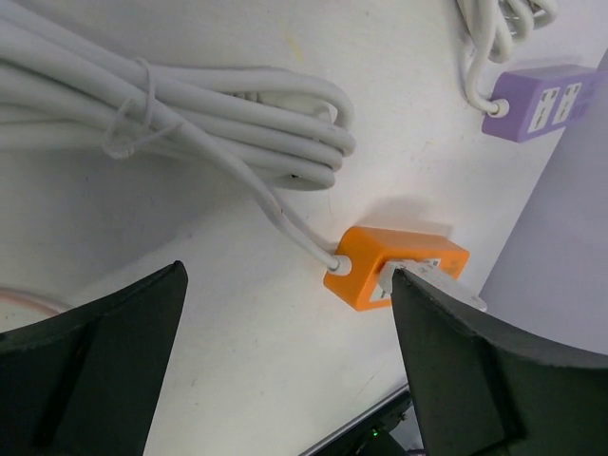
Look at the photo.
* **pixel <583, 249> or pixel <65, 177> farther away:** pixel <583, 249>
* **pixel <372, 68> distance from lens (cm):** 19
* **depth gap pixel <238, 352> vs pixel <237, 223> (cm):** 5
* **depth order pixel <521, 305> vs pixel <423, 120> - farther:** pixel <521, 305>
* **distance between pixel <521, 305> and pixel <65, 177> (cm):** 65
